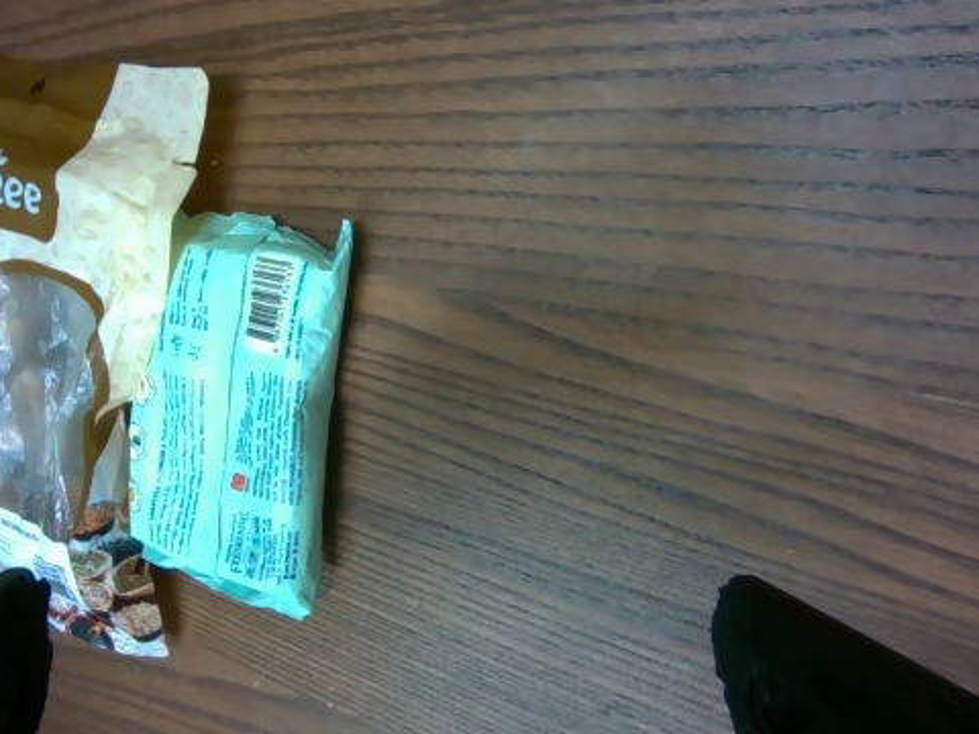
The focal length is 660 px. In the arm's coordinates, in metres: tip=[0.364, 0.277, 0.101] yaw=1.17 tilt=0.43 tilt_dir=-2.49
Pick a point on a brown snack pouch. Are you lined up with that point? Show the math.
Brown snack pouch: pixel (19, 325)
Where the gripper would land: (535, 411)
Gap right in the picture ≈ -0.169 m
Gap up in the picture ≈ 0.017 m
Picture right, in the arm's axes = (cos(yaw), sin(yaw)) = (cos(1.17), sin(1.17)) = (0.390, 0.921)
Picture up, in the arm's axes = (-sin(yaw), cos(yaw)) = (-0.921, 0.390)
Move = gap right * picture right + gap up * picture up = -0.169 * (0.390, 0.921) + 0.017 * (-0.921, 0.390) = (-0.082, -0.149) m
Goal = tip + move = (0.364, 0.277) + (-0.082, -0.149) = (0.282, 0.128) m
Distance to move = sqrt((-0.082)^2 + (-0.149)^2) = 0.170 m
Lined up (within 0.02 m)? 0.170 >= 0.02, so no
